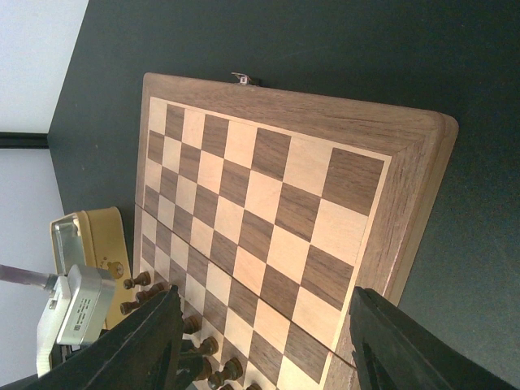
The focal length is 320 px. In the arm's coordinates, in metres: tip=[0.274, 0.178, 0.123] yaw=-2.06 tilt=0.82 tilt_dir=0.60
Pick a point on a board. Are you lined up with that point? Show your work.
Board: at (406, 175)
Where the gripper would land if lowered straight down: (390, 247)
Error right in the picture ≈ 0.007 m
Error up in the picture ≈ 0.036 m
Picture right, in the arm's axes = (cos(yaw), sin(yaw)) = (cos(-2.06), sin(-2.06)) = (-0.470, -0.883)
Picture up, in the arm's axes = (-sin(yaw), cos(yaw)) = (0.883, -0.470)
Move = error right * picture right + error up * picture up = 0.007 * (-0.470, -0.883) + 0.036 * (0.883, -0.470) = (0.028, -0.023) m
New position = tip + move = (0.274, 0.178) + (0.028, -0.023) = (0.302, 0.155) m
Distance to move = sqrt(0.028^2 + (-0.023)^2) = 0.036 m
Lined up (within 0.02 m)? 0.036 >= 0.02, so no
